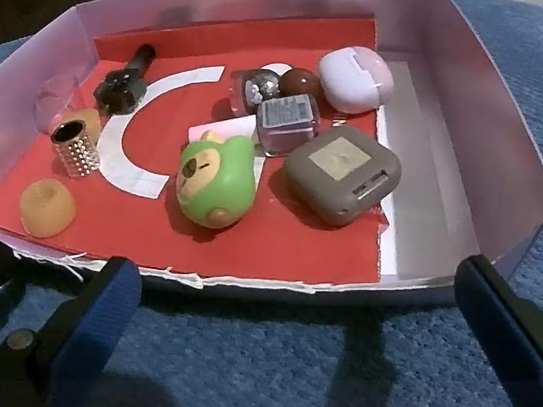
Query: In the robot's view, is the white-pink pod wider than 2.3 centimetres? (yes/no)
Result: yes
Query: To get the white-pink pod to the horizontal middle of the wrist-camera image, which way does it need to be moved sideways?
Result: left
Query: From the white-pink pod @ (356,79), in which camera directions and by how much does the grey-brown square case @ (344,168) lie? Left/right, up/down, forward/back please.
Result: left by 1.4 centimetres, down by 5.2 centimetres and back by 5.0 centimetres
